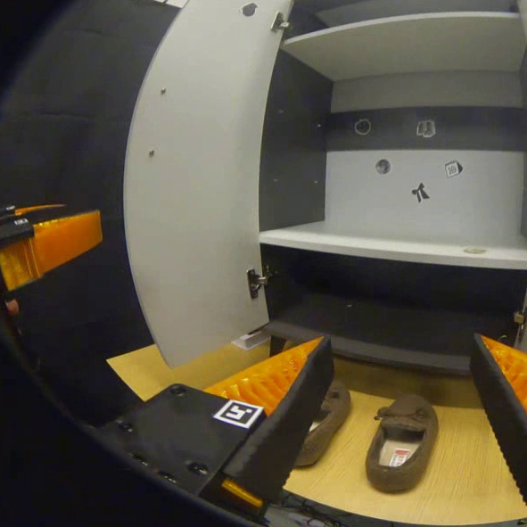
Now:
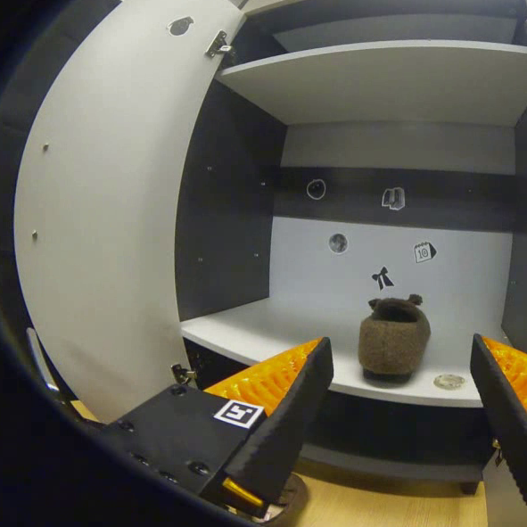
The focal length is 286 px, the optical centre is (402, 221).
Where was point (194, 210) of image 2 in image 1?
[272, 142]
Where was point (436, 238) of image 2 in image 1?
[462, 157]
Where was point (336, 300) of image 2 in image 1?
[382, 212]
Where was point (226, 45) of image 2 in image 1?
[284, 22]
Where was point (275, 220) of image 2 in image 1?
[330, 154]
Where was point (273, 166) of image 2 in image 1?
[325, 112]
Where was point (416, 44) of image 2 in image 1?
[432, 15]
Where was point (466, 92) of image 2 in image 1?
[474, 46]
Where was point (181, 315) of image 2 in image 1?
[260, 226]
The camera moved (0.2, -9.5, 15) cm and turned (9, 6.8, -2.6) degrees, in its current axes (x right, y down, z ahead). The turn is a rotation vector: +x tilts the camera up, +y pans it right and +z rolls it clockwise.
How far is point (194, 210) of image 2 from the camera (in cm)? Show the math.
Match in image 1: (272, 142)
Lens distortion: too large to triangulate
Estimated depth ≈ 35.3 cm
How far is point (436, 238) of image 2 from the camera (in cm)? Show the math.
Match in image 1: (462, 157)
Lens distortion: too large to triangulate
Estimated depth ≈ 54.4 cm
